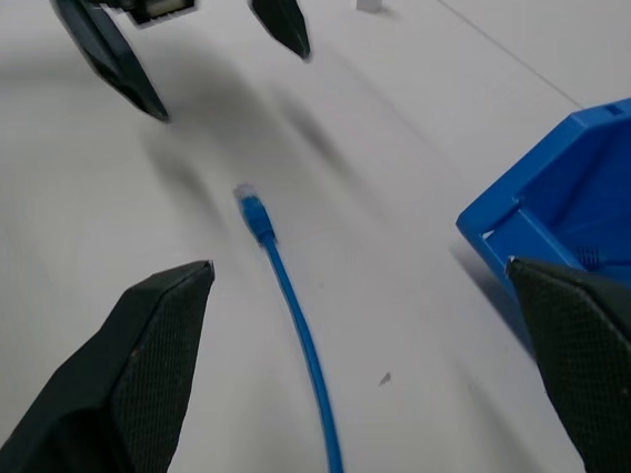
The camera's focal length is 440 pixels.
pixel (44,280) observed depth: 20.6 centimeters.
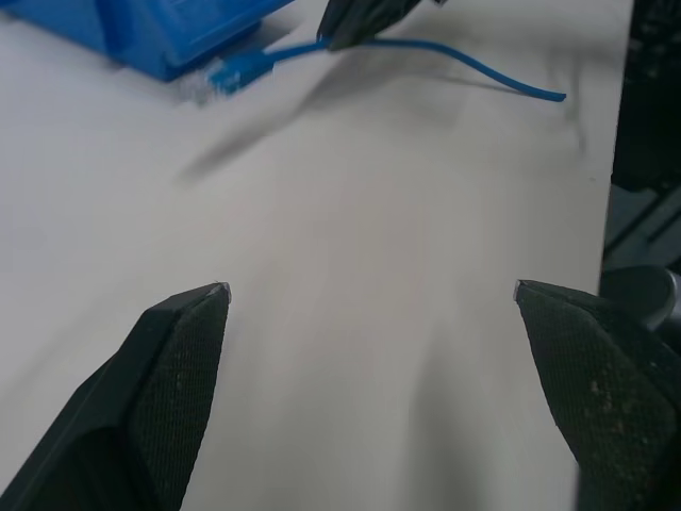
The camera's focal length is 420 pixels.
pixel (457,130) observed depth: 24.3 centimeters.
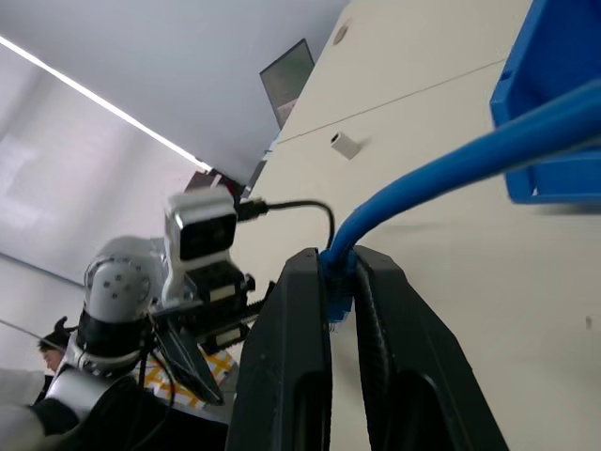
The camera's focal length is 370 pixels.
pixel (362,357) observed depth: 7.4 centimeters.
